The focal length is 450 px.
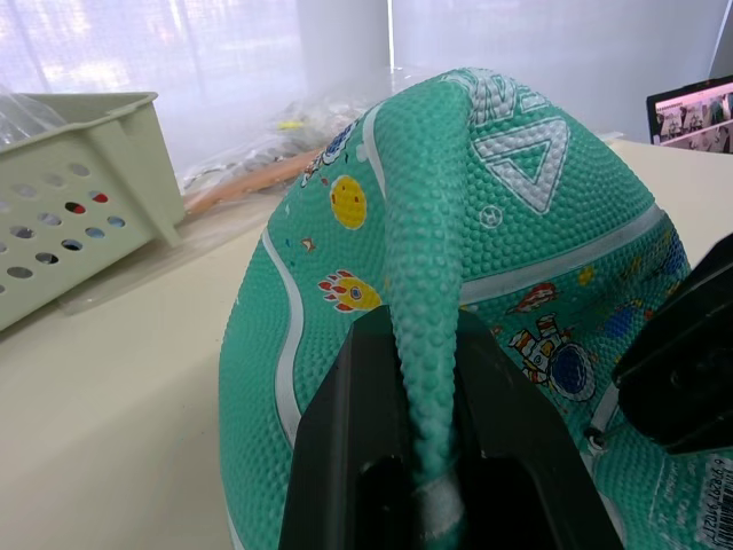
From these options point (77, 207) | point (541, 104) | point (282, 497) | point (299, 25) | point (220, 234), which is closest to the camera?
point (282, 497)

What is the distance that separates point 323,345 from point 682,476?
97mm

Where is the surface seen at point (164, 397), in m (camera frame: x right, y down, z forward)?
(-0.106, 0.066, 0.240)

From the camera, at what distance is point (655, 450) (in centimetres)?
11.5

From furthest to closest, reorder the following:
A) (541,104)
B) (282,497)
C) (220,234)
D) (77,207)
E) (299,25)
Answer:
(299,25) → (220,234) → (77,207) → (541,104) → (282,497)

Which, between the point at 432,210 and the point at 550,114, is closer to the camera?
the point at 432,210

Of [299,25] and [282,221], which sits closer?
[282,221]

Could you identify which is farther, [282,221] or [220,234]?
[220,234]

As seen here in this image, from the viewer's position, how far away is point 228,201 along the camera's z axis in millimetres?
439

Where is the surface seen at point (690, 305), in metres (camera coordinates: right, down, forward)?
(0.074, 0.008, 0.101)

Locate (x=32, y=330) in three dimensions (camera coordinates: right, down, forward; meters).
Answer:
(-0.221, 0.039, 0.299)

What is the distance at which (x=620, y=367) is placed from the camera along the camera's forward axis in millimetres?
110

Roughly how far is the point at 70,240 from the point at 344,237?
26.7 cm

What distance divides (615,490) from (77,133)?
0.338 meters

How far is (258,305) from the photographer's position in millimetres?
139

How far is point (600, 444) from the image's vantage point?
12.0 cm

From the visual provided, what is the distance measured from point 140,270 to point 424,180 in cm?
32.3

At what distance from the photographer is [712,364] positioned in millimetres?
100

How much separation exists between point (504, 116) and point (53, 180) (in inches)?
11.44

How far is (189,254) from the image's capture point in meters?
0.366

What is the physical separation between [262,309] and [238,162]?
42.9 cm

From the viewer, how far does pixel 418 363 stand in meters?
0.065

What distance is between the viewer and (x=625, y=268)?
5.00 inches
